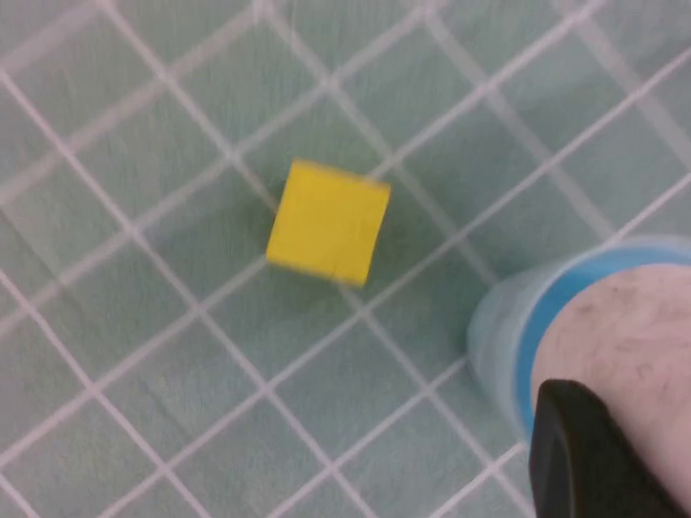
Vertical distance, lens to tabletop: 260 millimetres
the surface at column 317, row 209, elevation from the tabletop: 36 millimetres
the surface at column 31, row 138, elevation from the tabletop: 0 millimetres
